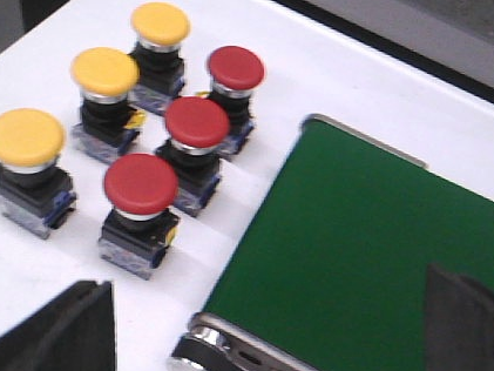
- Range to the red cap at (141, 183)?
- around 29.7 cm
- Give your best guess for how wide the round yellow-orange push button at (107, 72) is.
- around 3.9 cm
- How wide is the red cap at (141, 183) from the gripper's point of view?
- around 3.7 cm
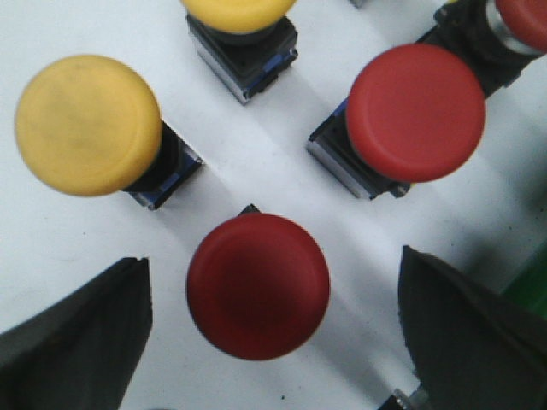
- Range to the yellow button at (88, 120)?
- around 11.1 cm
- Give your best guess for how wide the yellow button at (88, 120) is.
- around 3.7 cm
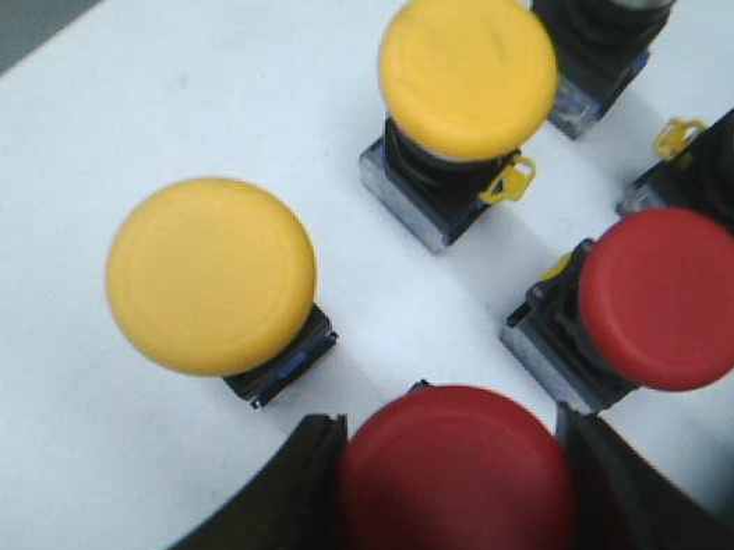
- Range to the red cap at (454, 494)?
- around 10.3 cm
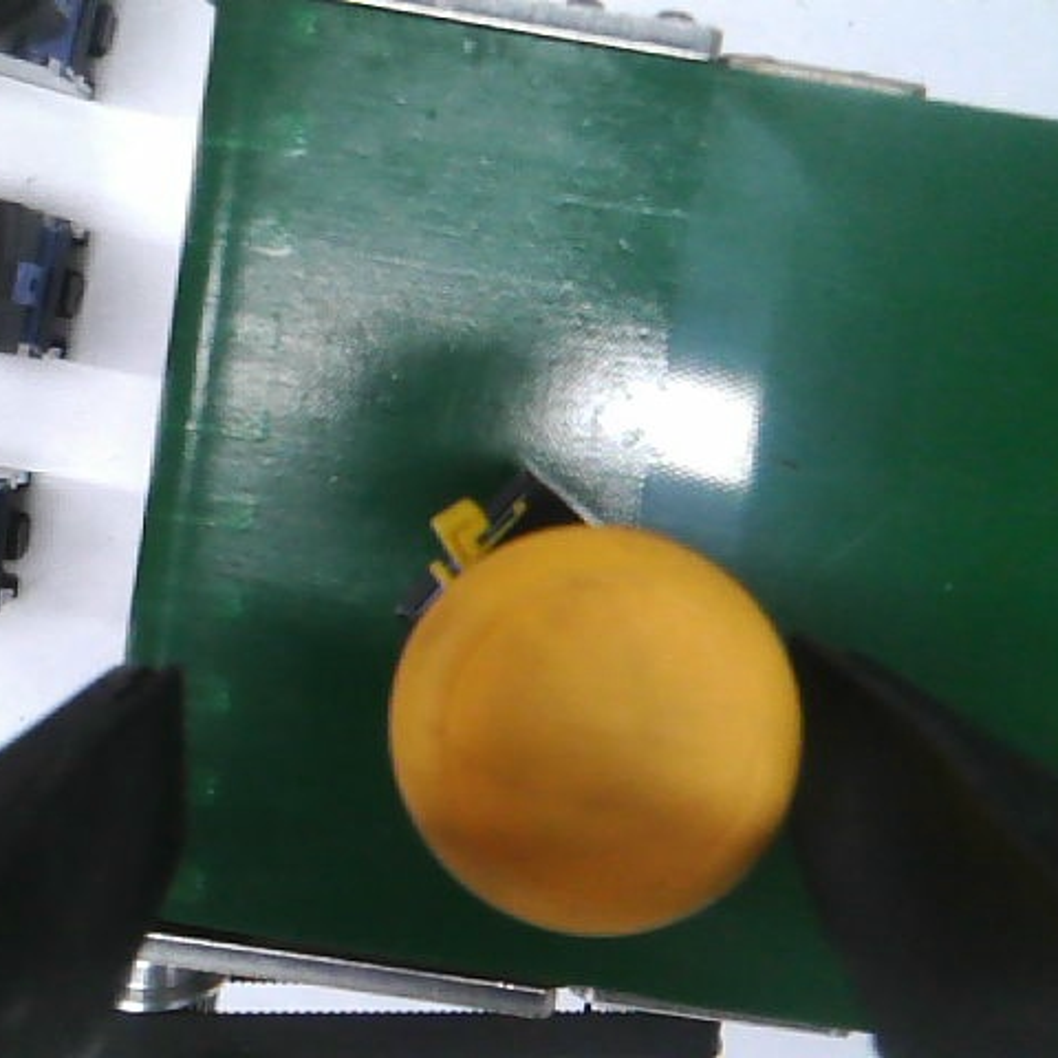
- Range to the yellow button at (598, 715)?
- around 10.9 cm
